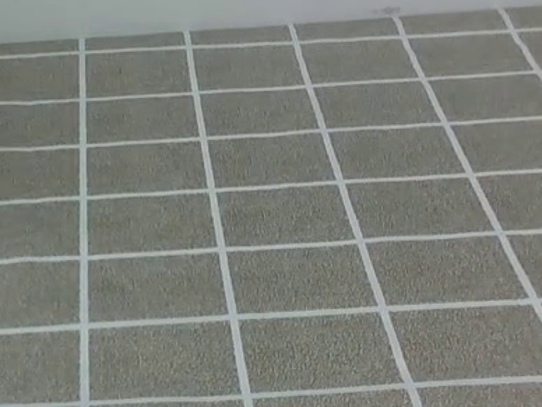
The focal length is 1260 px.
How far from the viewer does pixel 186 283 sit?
1.373 ft

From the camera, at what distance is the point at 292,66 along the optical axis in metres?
0.554

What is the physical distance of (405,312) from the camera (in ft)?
1.337

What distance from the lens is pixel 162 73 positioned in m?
0.548

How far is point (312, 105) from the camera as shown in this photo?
526 mm

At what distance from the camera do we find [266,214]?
0.455 m

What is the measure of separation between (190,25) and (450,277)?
0.718 feet

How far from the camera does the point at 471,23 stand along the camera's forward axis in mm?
589

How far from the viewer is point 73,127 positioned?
50.8 cm

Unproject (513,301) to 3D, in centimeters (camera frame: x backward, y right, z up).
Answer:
(-41.5, 7.6, -3.1)

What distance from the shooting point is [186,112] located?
51.9 cm

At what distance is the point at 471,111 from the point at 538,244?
9.5 cm

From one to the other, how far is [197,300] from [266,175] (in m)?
0.082

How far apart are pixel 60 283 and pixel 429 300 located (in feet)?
0.394

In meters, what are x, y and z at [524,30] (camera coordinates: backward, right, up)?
(-0.583, 0.110, 0.076)

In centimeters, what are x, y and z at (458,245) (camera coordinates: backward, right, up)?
(-44.1, 6.3, -1.5)

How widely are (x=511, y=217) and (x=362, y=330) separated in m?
0.085
